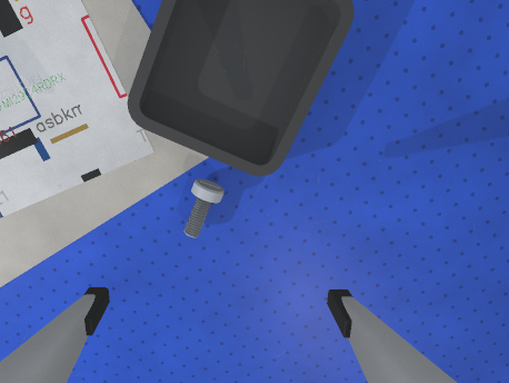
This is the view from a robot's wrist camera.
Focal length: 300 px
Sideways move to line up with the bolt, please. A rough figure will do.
0.01 m left
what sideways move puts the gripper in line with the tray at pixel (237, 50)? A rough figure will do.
0.01 m right
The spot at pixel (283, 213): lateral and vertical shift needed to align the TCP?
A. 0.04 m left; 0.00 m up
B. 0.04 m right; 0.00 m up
B
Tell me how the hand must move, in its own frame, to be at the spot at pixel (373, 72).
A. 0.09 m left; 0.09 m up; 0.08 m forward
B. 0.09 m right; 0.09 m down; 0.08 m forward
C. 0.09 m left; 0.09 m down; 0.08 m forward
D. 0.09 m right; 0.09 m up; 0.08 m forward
D
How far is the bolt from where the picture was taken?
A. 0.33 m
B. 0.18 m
B
